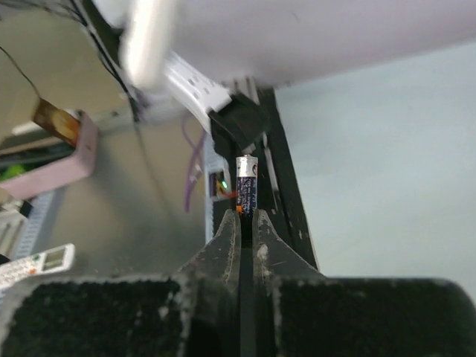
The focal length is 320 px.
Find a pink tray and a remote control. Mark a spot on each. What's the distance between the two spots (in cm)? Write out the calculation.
Pink tray: pixel (64, 171), depth ≈ 66.0 cm
Remote control: pixel (53, 260), depth ≈ 52.4 cm
Offset across the image ≈ 16.3 cm
Depth offset = 66.0 - 52.4 = 13.6 cm
Distance = √(offset across the image² + depth offset²) = √(16.3² + 13.6²) = 21.2 cm
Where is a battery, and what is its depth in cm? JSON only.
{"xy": [245, 161], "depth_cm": 14.1}
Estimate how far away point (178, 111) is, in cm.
76.5
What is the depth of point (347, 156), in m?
0.562
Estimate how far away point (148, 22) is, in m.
0.137
